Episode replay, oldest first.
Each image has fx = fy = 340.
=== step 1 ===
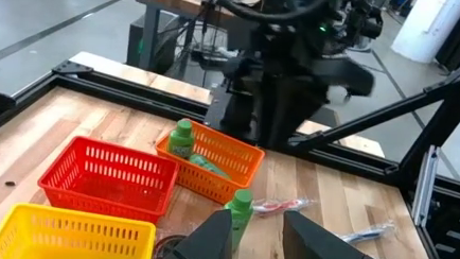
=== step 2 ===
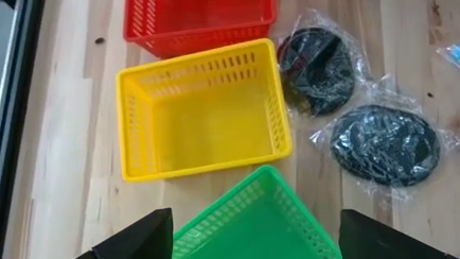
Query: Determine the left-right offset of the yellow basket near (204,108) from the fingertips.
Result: 3.5 cm to the left.
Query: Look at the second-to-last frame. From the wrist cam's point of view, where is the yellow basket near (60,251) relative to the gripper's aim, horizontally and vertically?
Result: 20.2 cm to the left, 16.5 cm down.
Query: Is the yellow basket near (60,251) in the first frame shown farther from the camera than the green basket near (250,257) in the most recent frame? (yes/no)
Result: Yes.
